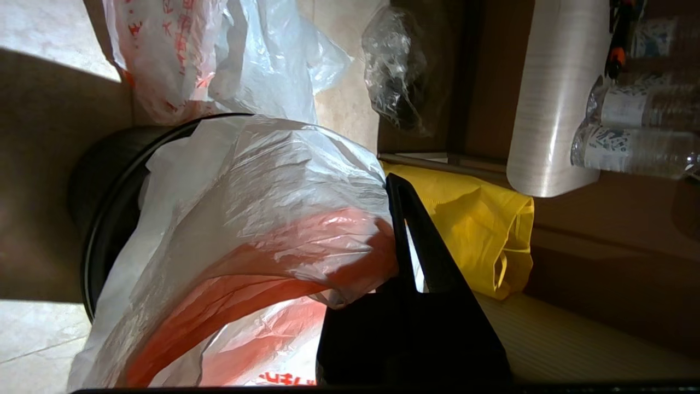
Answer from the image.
Of pixel (573, 47) and pixel (660, 230), the one with the larger depth is pixel (660, 230).
From where the picture was taken, pixel (22, 157) is about 16.3 in away.
Comparing pixel (578, 199) and pixel (530, 198), the smaller distance from the camera belongs to pixel (530, 198).
The picture puts pixel (109, 147) at a depth of 16.3 in.
The depth of pixel (541, 357) is 25.6 in.
